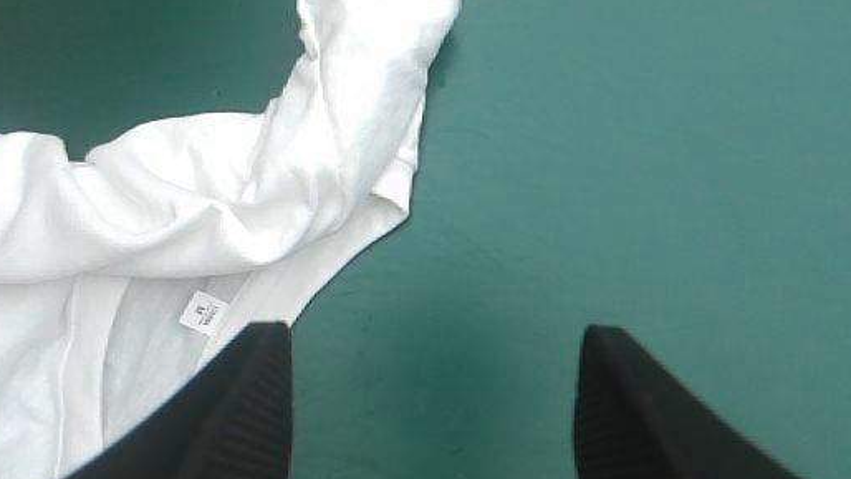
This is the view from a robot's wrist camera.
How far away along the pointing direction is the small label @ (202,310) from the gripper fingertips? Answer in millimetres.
Approx. 194 millimetres.

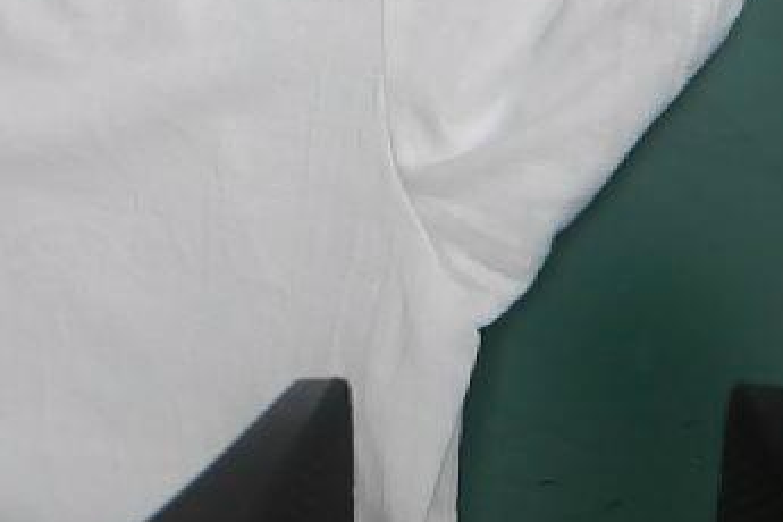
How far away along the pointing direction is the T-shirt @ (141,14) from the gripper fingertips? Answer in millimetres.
Approx. 222 millimetres.

